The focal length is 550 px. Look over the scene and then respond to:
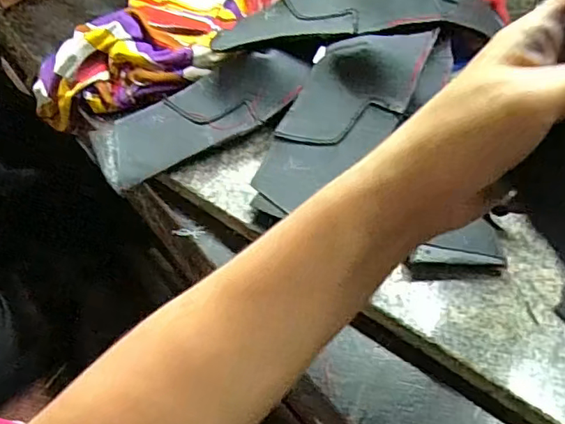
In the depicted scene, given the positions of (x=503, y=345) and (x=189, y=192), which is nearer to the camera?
(x=503, y=345)

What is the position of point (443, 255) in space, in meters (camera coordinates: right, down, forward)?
(0.113, 0.031, 0.398)

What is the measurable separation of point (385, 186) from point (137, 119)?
0.978ft

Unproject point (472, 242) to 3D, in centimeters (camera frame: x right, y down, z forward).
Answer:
(13.6, 2.2, 40.7)

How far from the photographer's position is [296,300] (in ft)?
0.86

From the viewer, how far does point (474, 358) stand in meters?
0.36

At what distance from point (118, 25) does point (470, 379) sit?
43.9cm

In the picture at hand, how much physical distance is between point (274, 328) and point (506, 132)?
5.21 inches

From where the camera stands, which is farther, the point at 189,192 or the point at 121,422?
the point at 189,192

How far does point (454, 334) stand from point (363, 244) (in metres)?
0.15

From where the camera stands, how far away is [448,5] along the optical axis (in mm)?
506

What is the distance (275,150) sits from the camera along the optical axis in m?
0.44

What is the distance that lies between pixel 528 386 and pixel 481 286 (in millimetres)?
73

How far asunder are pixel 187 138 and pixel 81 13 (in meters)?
0.27

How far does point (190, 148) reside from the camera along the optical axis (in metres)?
0.46

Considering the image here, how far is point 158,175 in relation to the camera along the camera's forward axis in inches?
17.81

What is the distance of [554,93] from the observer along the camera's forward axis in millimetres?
223

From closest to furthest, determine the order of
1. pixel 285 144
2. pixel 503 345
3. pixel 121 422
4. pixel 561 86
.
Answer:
pixel 561 86 < pixel 121 422 < pixel 503 345 < pixel 285 144

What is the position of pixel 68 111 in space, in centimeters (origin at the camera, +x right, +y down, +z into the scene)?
(-21.0, -9.8, 53.8)

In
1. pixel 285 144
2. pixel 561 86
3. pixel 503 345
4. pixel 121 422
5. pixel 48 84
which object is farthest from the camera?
pixel 48 84

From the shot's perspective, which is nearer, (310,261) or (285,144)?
(310,261)

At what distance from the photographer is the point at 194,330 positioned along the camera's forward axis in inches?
10.17

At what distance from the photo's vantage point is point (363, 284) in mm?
272
